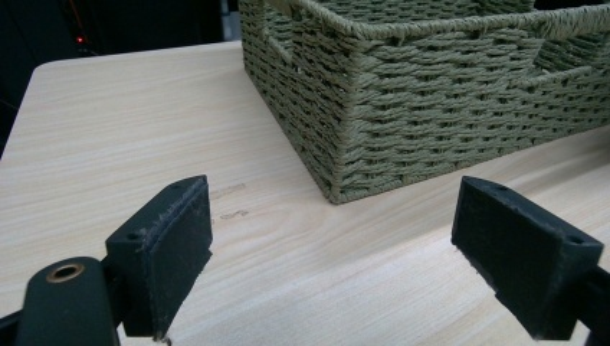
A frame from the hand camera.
Estimate how far the spot at x=436, y=41 lies from the spot at x=449, y=203 in the physical scene. No need to be exact.
Estimated: 12 centimetres.
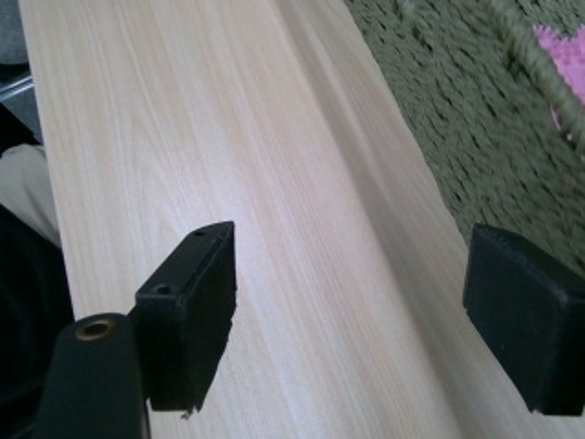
Estimate how far the spot at x=410, y=158 lies from the spot at x=459, y=253 in the physical scene. No need to be exact.
Estimated: 6 centimetres.
